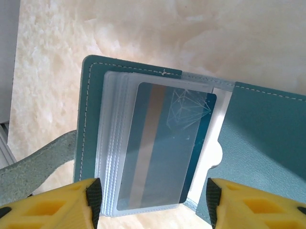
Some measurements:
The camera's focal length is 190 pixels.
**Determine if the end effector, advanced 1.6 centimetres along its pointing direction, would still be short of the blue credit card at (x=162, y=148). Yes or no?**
yes

